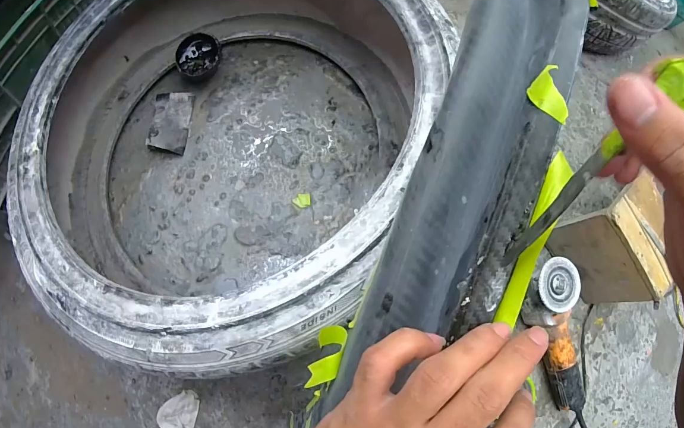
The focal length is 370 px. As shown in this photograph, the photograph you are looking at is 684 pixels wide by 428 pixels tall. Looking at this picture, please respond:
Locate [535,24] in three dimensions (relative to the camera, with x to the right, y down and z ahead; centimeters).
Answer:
(10.8, -12.6, 18.4)

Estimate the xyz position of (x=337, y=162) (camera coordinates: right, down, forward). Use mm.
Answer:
(-9, -80, 569)

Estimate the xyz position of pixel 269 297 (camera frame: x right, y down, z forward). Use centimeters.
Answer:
(-6.2, 6.6, 29.6)

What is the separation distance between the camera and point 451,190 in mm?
199

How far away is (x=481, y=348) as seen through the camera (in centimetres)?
14.3

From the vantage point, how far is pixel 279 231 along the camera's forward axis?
0.53 metres

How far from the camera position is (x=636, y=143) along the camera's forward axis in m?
0.09

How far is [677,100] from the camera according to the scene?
81 millimetres

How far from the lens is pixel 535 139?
0.16m

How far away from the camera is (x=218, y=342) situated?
0.910 feet

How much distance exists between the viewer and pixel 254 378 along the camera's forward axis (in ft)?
1.55

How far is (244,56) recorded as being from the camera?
60.4 cm
